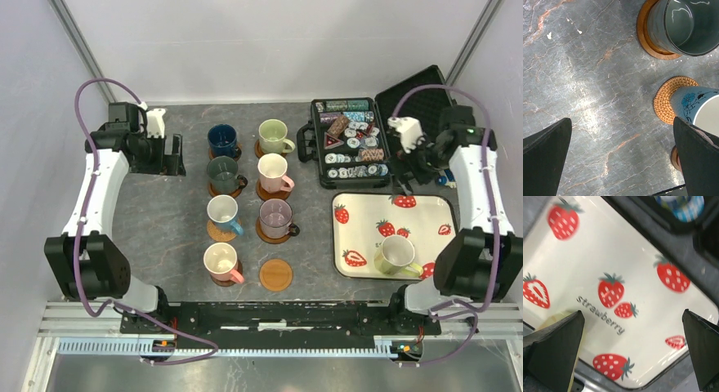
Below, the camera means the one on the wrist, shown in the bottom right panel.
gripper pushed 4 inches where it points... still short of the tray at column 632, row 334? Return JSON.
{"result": false}
